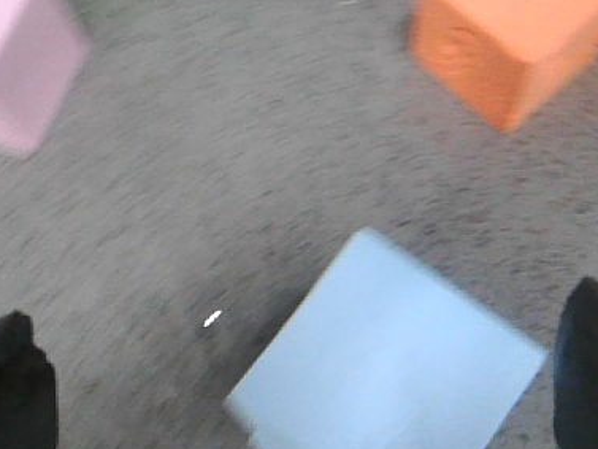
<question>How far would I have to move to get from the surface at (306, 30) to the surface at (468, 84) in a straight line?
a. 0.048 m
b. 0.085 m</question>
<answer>b</answer>
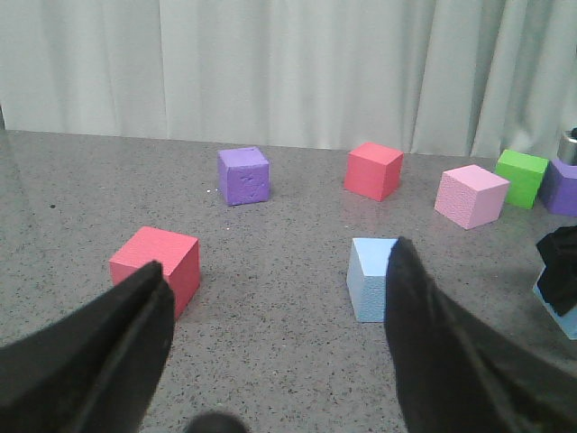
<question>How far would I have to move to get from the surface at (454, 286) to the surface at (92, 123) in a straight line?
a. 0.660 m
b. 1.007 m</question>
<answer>a</answer>
